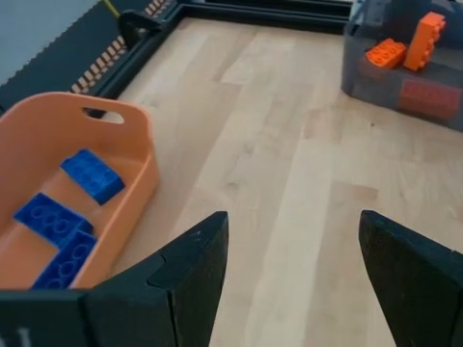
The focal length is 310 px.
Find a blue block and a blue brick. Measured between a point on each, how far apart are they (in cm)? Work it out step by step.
Blue block: at (85, 168), depth ≈ 32.2 cm
Blue brick: at (57, 276), depth ≈ 25.8 cm
Offset in the image plane ≈ 9.3 cm
Depth offset = 32.2 − 25.8 = 6.4 cm
Total distance = √(offset in the image plane² + depth offset²) = √(9.3² + 6.4²) = 11.3 cm
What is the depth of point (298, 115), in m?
0.39
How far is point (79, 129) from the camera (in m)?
0.33
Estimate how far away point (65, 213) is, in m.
0.29
